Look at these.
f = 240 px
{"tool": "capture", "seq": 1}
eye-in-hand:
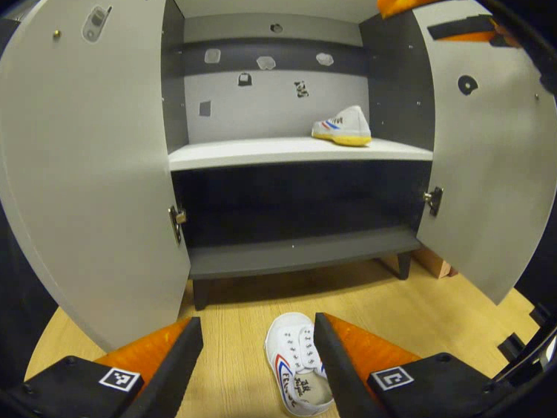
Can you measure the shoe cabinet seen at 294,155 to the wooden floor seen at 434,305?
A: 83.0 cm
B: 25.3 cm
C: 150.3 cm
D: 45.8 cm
D
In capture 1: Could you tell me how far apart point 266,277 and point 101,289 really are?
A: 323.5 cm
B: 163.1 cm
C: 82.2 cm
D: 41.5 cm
D
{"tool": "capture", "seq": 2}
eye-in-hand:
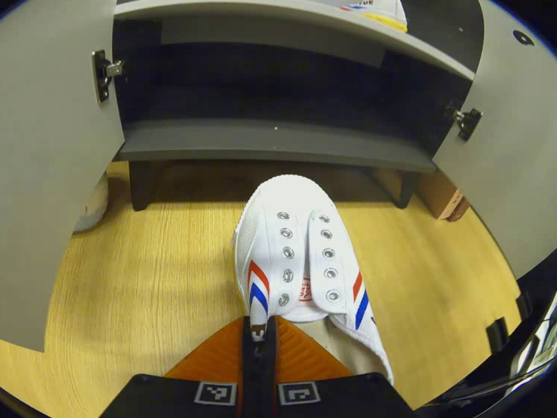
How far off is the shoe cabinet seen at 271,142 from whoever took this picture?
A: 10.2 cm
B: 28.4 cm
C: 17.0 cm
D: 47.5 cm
B
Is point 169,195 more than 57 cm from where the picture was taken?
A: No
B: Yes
A
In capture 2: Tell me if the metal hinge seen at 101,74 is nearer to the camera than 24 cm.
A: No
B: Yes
B
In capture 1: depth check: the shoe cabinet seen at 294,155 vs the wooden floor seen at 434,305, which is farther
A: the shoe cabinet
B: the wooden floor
B
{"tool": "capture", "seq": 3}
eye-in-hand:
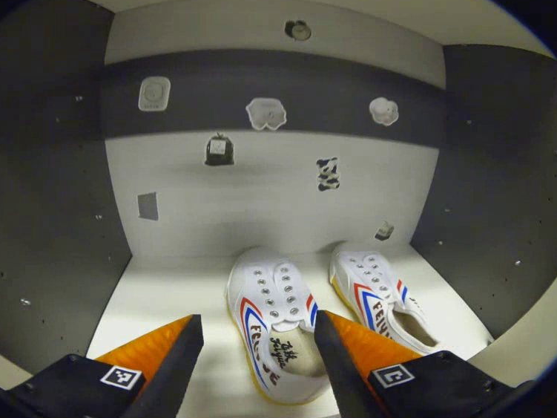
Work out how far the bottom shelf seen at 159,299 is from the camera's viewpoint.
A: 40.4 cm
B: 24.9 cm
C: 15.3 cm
B
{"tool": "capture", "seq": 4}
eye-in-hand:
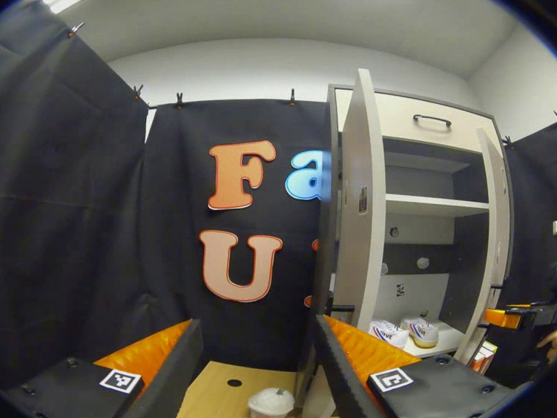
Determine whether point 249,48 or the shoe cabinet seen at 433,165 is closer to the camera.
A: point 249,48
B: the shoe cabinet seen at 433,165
B
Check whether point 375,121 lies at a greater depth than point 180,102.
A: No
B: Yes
A
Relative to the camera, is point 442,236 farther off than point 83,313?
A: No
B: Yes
B
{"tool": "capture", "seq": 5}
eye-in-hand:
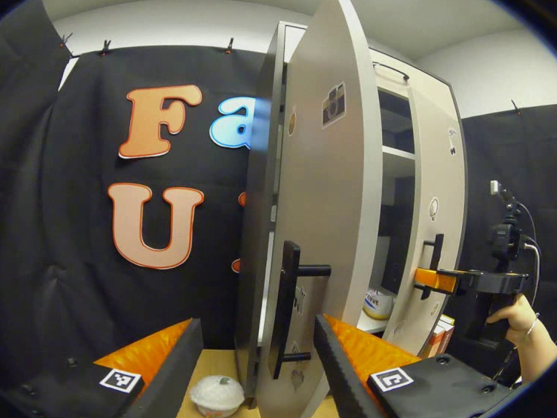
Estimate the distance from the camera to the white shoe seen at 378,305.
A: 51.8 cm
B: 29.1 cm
A
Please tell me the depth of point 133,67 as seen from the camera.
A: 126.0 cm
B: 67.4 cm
B
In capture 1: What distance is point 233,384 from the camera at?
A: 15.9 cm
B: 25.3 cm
B
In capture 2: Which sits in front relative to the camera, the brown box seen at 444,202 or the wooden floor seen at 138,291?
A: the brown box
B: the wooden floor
B
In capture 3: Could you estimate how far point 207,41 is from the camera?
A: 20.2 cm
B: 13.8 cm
A
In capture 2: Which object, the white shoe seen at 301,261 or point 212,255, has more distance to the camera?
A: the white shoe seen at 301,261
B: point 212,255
B
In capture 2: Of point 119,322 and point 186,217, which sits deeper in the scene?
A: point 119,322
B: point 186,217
B
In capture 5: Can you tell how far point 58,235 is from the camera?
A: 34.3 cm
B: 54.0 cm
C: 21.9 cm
B
